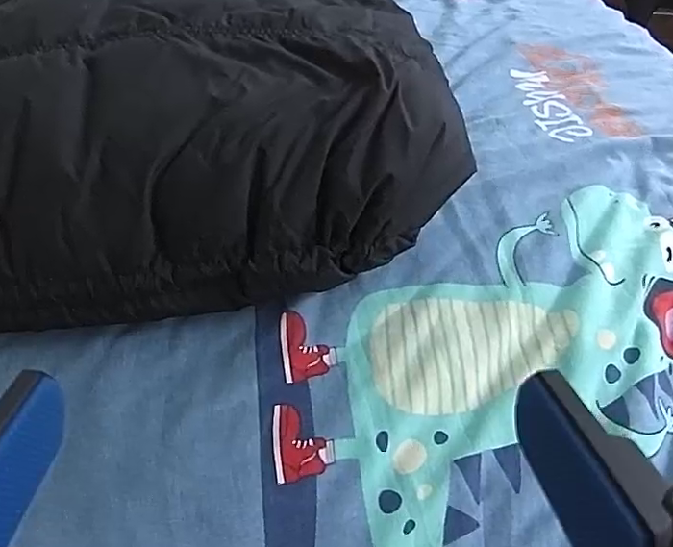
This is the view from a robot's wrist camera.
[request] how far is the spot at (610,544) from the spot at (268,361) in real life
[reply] I'd say 280 millimetres.
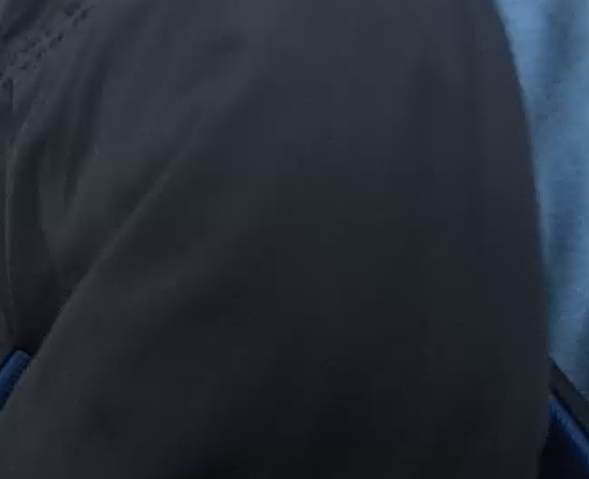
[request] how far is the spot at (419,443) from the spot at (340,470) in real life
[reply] I'd say 11 millimetres.
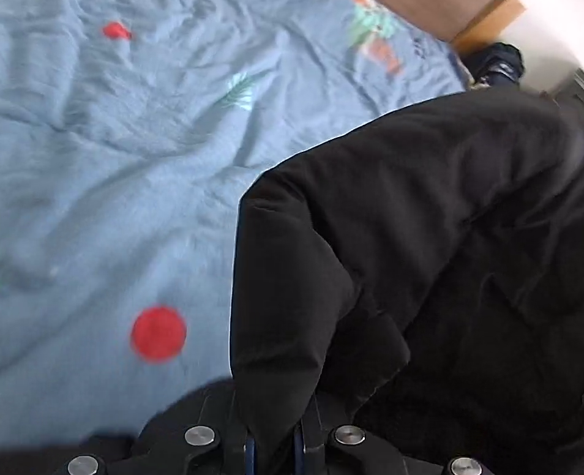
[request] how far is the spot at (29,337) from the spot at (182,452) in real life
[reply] I'd say 197 millimetres.
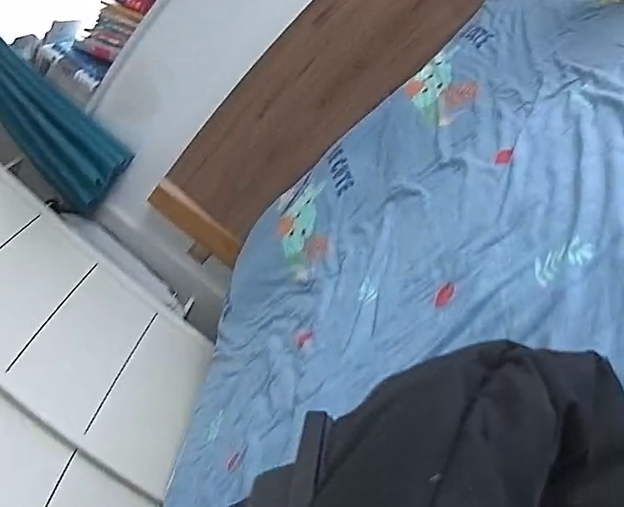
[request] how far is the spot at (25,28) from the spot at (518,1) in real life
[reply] I'd say 1923 millimetres.
